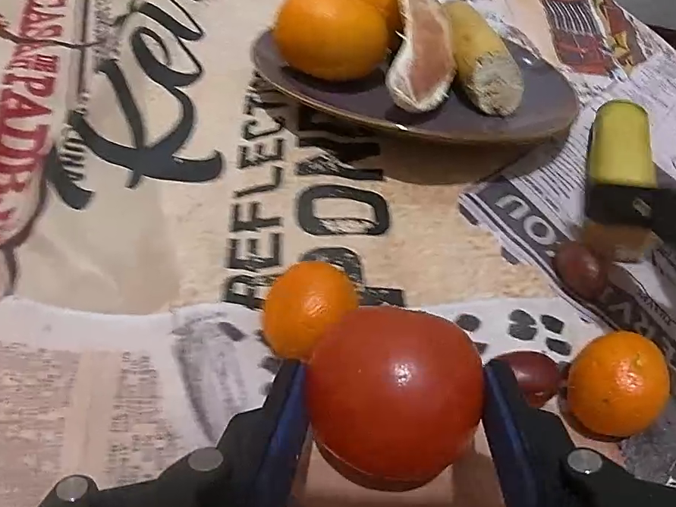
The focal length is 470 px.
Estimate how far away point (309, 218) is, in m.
0.192
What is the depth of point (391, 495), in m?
0.128
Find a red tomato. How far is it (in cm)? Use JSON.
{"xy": [394, 388], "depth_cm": 10.2}
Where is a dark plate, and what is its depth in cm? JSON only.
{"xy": [546, 111], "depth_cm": 24.8}
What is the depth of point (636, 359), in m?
0.139
